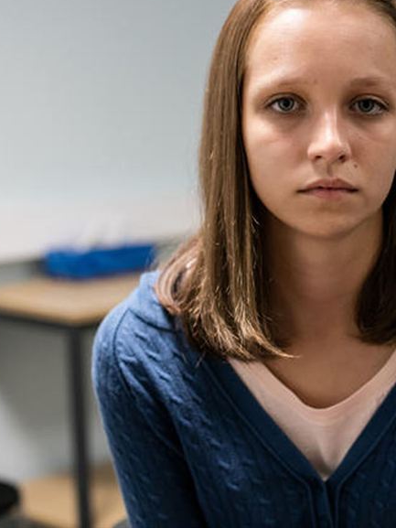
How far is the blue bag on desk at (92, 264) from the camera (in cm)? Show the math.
Edges: (39, 265), (156, 257)
Physical size ≈ 27.7 cm
Size in the image = √((156 − 39)² + (265 − 257)²) = 117 px
Focal length ≈ 1210 px
Depth = focal length × physical size / size in the image = 1210 × 27.7 / 117 = 286.5 cm
